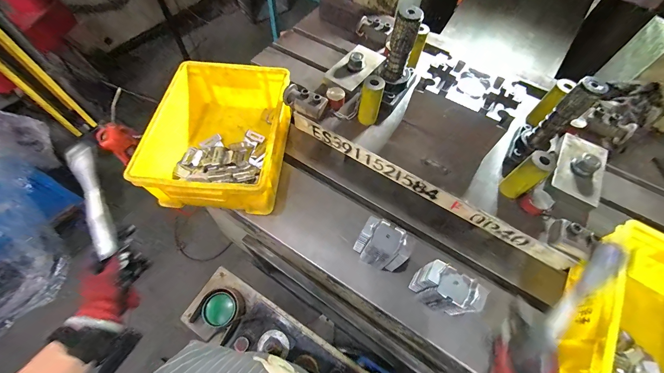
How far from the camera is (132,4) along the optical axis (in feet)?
6.75

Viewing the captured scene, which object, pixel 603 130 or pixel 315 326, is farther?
pixel 315 326

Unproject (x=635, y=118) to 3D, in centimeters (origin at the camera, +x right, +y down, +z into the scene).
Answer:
(75.4, -16.8, 69.3)

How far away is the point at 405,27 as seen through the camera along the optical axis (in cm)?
50.2

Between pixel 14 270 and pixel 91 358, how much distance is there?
5.174 feet

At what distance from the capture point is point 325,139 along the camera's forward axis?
610 mm

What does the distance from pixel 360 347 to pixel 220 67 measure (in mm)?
1183

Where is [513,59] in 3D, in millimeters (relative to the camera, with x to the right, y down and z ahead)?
(674, -473, 1038)

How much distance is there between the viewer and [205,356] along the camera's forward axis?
30.3cm

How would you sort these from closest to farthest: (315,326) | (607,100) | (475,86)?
(475,86) → (607,100) → (315,326)

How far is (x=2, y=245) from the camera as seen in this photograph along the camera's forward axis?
1.34 metres

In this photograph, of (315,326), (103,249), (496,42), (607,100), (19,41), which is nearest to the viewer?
(103,249)

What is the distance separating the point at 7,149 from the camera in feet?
3.60

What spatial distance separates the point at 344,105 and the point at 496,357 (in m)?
0.51

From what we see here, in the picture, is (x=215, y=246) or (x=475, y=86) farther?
(x=215, y=246)

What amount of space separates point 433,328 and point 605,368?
0.767 feet

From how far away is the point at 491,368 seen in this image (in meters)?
0.32

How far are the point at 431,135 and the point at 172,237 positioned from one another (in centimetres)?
144.3

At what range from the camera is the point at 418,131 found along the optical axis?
1.904ft

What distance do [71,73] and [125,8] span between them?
24.29 inches

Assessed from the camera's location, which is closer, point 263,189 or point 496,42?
point 263,189

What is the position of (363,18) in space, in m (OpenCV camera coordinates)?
(0.082, -0.433, 0.721)

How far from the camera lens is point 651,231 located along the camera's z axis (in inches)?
19.83
